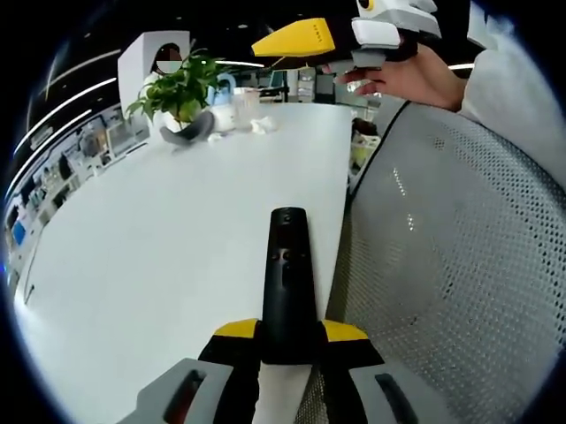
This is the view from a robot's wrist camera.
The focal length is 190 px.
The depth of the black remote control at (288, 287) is 4.6 inches.
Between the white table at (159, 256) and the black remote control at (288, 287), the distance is 6.1 inches.
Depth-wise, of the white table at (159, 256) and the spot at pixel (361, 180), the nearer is the white table at (159, 256).
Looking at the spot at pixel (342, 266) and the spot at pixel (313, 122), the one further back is the spot at pixel (313, 122).
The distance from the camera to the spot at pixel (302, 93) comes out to 171.4 inches.
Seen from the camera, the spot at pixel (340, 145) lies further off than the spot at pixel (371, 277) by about 9.6 inches.
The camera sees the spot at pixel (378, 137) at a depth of 35.4 inches.
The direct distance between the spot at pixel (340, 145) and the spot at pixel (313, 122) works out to 10.3 inches.
